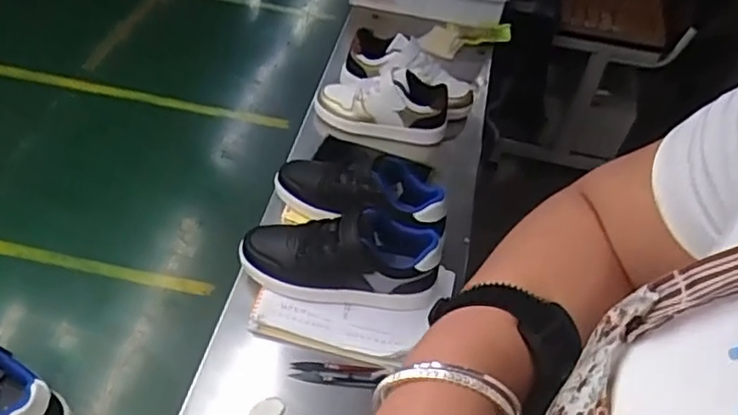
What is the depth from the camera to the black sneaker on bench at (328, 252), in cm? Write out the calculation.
Edge pixels: (239, 245), (439, 264)
Actual span parallel to the image plane ≈ 23.0 cm
Apparent span = √((439 - 239)² + (264 - 245)²) = 201 px
Focal length ≈ 640 px
Depth = focal length · actual span / apparent span = 640 · 23.0 / 201 = 73.2 cm
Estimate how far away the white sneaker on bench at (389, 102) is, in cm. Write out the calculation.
Edge pixels: (315, 97), (447, 119)
Actual span parallel to the image plane ≈ 19.5 cm
Apparent span = √((447 - 315)² + (119 - 97)²) = 134 px
Depth = focal length · actual span / apparent span = 640 · 19.5 / 134 = 93.1 cm
